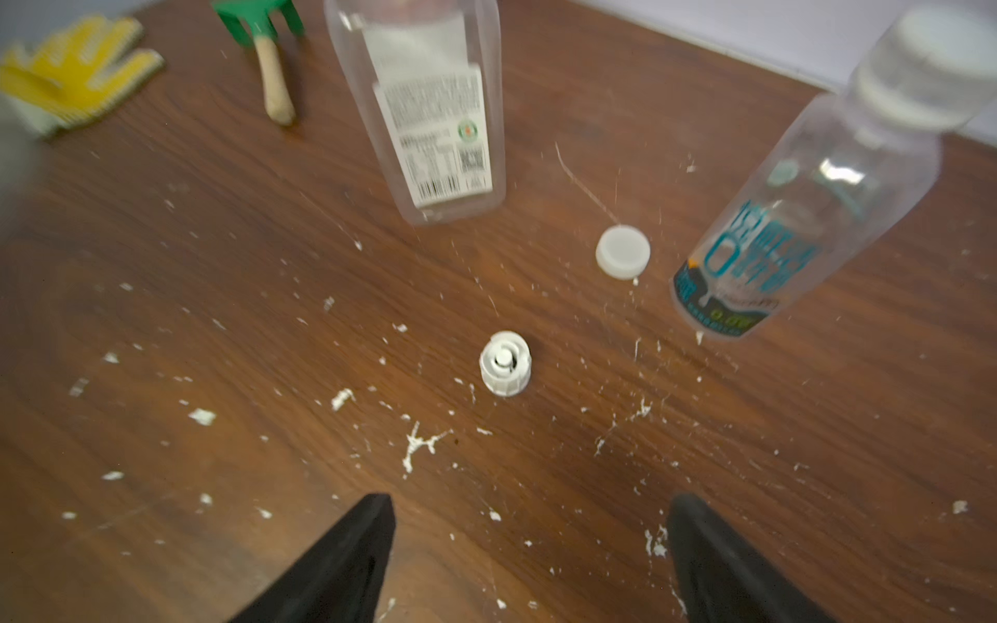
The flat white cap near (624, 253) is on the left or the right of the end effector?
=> Right for the flat white cap near (624, 253).
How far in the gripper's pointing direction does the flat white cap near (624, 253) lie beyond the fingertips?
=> 214 mm forward.
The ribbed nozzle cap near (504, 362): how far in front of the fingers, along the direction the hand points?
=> Something like 126 mm.
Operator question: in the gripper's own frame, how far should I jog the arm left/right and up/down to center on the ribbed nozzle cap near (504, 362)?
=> Move the gripper 8 mm left and 38 mm down.
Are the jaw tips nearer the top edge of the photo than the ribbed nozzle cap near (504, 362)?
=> No.
